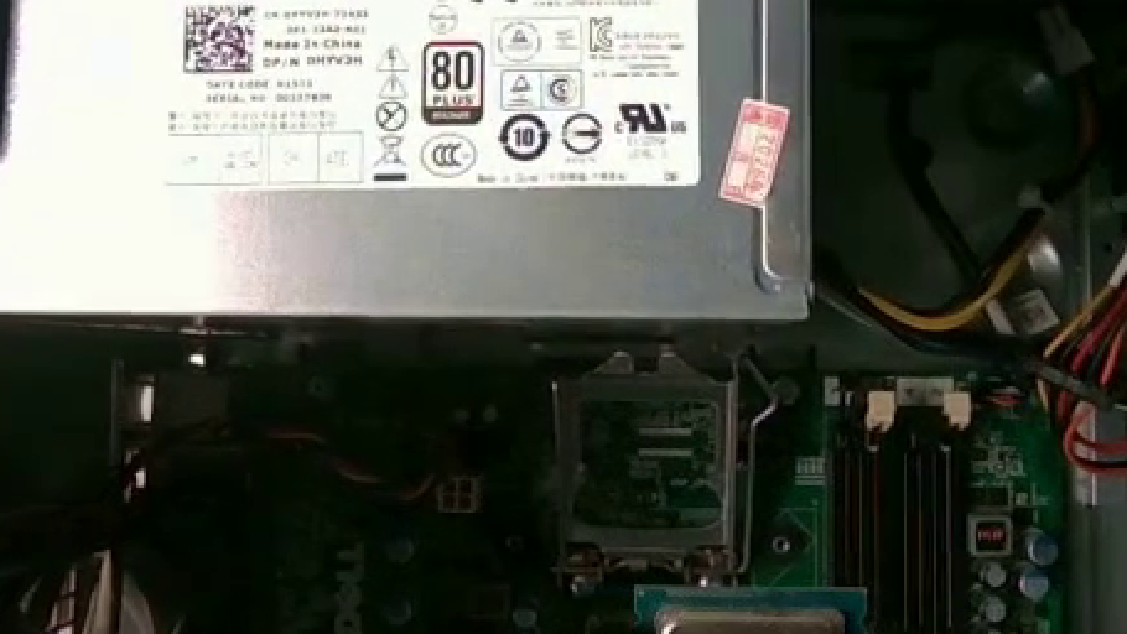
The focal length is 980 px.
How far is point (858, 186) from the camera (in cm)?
29.4
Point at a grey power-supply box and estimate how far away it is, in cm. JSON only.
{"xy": [447, 45], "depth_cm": 14.1}
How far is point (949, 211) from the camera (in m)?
0.295
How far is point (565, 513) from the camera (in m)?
0.265
